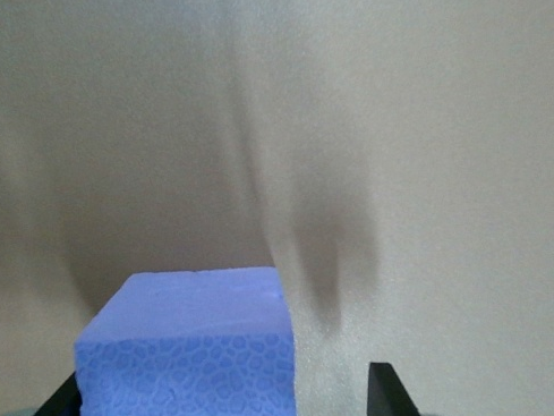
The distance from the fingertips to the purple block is 0.054 meters.
